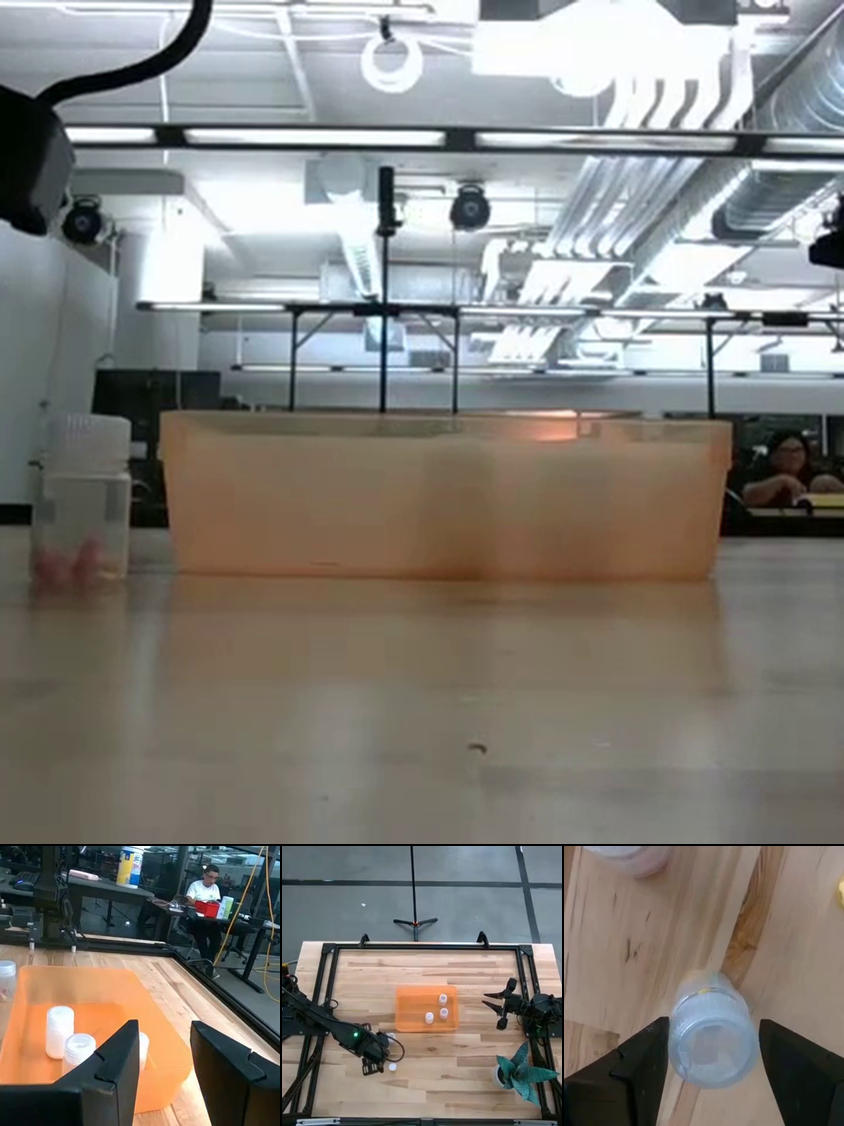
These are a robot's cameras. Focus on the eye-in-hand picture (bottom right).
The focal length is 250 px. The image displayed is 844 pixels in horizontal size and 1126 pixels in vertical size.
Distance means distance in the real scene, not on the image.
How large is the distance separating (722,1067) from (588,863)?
11.7 cm

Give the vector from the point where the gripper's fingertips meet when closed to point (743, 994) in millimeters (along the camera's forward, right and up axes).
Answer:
(37, 17, 15)

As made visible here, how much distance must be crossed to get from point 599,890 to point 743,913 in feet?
0.25

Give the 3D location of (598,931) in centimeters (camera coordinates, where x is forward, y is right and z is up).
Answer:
(13.3, -5.7, 2.9)

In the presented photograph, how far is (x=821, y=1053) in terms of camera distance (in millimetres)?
73

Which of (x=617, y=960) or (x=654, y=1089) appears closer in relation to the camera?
(x=654, y=1089)

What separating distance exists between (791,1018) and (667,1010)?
0.07 m

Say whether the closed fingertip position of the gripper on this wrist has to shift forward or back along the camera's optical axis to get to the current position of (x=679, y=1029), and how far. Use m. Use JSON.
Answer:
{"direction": "back", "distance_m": 0.020}

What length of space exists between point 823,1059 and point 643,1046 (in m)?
0.05

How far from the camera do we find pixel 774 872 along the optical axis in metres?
0.13

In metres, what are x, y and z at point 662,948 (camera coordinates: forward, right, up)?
(0.138, -0.023, 0.021)

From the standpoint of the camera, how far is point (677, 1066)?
0.09 m

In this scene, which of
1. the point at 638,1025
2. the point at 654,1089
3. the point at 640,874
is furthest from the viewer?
the point at 638,1025

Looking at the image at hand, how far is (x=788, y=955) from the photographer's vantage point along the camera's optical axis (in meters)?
0.14

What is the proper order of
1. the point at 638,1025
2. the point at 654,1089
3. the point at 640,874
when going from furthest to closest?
the point at 638,1025 > the point at 640,874 > the point at 654,1089

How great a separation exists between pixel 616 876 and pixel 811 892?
10.2 centimetres

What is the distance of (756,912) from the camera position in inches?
5.34

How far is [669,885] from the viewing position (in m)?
0.13

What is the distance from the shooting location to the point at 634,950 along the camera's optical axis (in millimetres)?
137

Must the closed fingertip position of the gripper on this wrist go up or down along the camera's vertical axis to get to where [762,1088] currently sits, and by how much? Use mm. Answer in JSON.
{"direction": "down", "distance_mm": 46}

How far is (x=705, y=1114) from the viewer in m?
0.17

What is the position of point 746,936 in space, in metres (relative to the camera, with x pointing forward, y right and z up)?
(0.138, 0.023, 0.027)

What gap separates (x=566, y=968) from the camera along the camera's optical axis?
137mm

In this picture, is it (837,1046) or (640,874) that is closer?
(640,874)

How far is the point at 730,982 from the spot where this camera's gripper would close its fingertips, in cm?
4.2

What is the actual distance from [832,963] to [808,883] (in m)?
0.05

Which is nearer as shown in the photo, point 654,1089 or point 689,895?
point 654,1089
